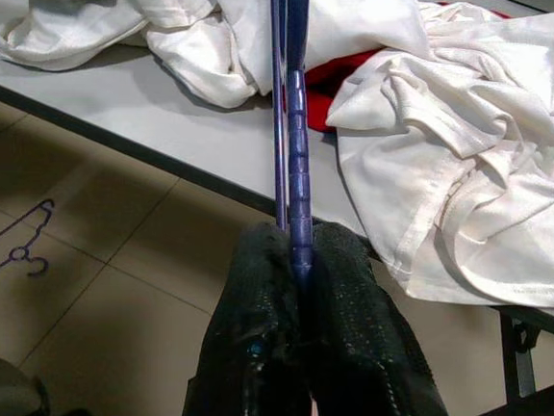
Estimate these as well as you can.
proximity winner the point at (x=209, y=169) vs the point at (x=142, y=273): the point at (x=209, y=169)
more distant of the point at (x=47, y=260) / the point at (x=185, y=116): the point at (x=47, y=260)
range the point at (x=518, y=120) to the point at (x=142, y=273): 93.1 centimetres
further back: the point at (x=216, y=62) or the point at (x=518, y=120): the point at (x=216, y=62)
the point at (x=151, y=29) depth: 32.9 centimetres
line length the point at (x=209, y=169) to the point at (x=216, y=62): 8.9 centimetres
